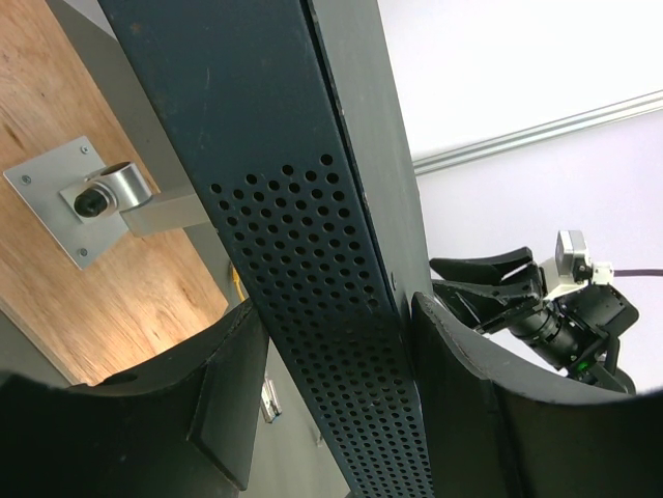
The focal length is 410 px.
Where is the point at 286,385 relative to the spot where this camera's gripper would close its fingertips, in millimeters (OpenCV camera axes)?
(-87, 214, 546)

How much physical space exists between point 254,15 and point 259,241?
0.056 meters

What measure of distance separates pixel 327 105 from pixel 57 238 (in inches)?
13.86

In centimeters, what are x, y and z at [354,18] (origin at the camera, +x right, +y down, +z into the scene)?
(0.7, -8.4, 14.6)

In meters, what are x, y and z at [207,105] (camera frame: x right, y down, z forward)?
(-0.030, -0.034, 0.094)

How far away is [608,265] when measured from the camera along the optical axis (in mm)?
440

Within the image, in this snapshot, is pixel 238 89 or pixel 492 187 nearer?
pixel 238 89

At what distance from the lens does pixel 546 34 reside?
0.769 metres

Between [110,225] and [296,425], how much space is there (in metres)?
0.471

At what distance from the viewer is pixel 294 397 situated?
713 mm

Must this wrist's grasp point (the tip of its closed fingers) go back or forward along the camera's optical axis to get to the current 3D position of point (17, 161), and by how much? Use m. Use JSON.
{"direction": "forward", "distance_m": 0.181}

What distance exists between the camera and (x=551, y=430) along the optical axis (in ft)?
0.165

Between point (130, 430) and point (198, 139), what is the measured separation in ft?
0.224

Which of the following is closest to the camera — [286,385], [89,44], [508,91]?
[89,44]

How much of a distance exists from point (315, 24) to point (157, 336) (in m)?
0.424

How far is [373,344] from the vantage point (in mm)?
130

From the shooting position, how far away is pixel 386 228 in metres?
0.131

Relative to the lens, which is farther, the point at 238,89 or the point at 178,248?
the point at 178,248

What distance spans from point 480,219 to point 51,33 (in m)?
0.838

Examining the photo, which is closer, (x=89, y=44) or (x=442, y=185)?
(x=89, y=44)

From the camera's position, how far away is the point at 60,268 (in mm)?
347

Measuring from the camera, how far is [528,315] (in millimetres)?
449

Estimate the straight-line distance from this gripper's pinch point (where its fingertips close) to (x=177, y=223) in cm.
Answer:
26.4

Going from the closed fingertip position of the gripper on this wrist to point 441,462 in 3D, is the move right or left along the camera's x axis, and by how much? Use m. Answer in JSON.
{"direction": "right", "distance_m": 0.026}

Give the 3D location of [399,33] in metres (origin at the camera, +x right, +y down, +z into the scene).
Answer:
(0.124, -0.426, 0.793)

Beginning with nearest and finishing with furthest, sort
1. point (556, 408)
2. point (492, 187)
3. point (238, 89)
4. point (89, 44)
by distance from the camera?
point (556, 408) → point (238, 89) → point (89, 44) → point (492, 187)

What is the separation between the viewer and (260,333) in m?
0.129
